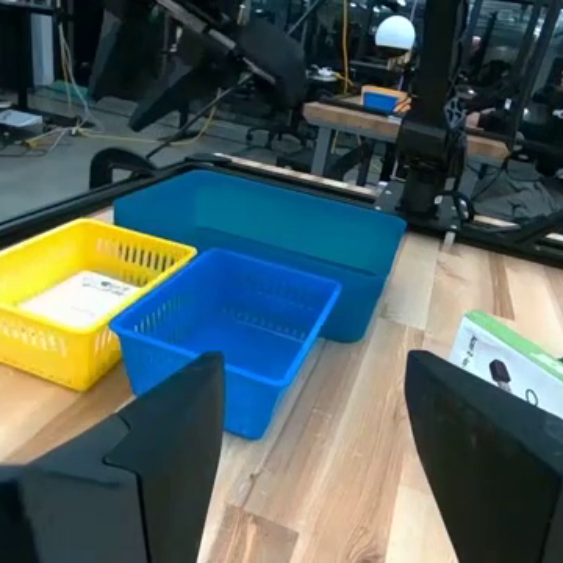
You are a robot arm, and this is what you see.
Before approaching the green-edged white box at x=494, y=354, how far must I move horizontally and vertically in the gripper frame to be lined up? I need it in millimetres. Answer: 121 mm to the right / 85 mm down
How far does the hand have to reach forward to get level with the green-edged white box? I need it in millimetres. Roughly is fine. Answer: Roughly 173 mm
